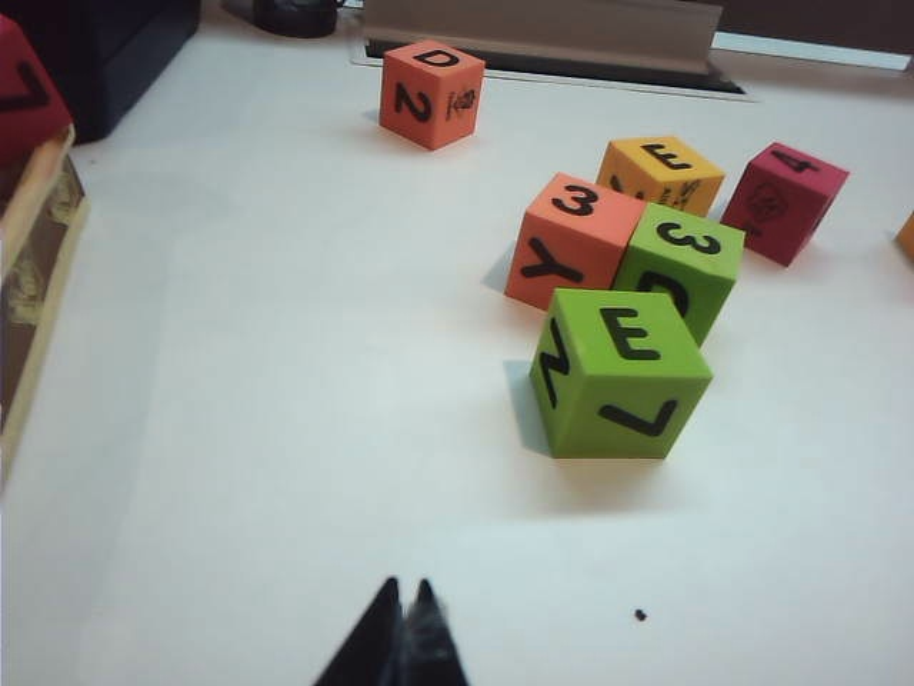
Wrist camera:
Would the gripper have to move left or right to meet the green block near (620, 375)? right
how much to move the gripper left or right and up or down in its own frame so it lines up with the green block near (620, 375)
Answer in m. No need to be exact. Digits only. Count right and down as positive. (0.06, 0.04)
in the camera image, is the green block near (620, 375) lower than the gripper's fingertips no
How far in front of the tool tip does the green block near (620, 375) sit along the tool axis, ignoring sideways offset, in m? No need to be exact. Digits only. 0.14
